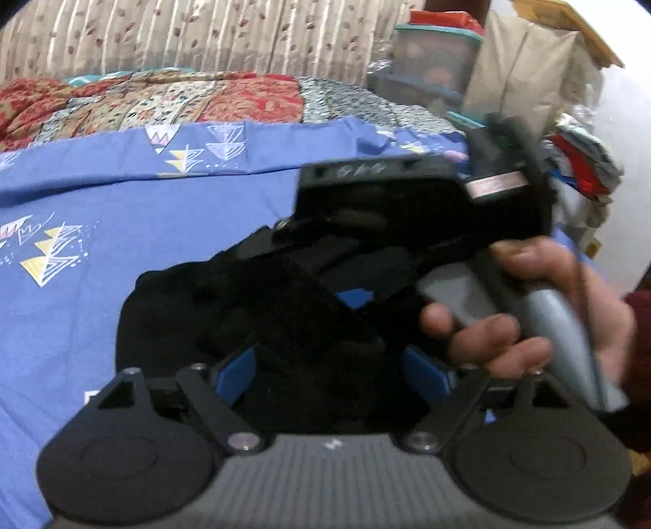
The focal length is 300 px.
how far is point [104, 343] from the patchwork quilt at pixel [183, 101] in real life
59.4 centimeters.
